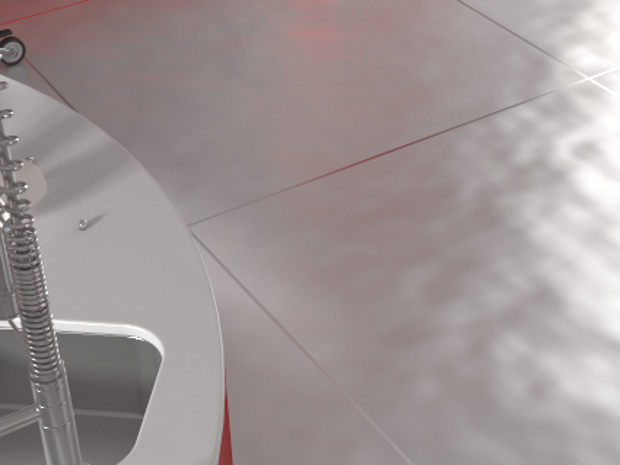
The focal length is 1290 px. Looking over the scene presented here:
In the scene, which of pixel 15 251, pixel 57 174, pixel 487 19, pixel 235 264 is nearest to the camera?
pixel 15 251

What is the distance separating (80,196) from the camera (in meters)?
2.24

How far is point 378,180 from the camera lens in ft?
12.6

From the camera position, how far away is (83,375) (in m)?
2.02

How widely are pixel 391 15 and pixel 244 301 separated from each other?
5.55 feet

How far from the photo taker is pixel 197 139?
404cm

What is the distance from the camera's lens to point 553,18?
4648mm

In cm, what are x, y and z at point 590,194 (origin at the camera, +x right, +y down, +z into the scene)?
(81, -11, 375)

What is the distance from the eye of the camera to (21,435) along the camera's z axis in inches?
79.8

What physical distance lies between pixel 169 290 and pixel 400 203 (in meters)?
1.79

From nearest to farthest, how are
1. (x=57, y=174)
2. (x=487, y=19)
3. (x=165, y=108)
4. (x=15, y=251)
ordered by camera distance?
(x=15, y=251)
(x=57, y=174)
(x=165, y=108)
(x=487, y=19)

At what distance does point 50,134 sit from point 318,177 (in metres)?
1.54

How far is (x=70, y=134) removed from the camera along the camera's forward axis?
7.88 feet

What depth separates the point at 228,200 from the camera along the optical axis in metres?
3.77

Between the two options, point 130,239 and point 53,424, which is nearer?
point 53,424

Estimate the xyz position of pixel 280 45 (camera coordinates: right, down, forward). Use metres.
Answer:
(-0.10, -0.65, 4.53)

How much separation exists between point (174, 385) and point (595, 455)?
4.57 ft

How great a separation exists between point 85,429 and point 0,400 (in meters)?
0.15

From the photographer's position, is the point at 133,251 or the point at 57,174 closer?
the point at 133,251

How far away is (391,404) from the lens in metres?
3.06

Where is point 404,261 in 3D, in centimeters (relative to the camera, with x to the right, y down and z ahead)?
(26, 8, 351)

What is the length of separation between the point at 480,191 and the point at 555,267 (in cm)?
40
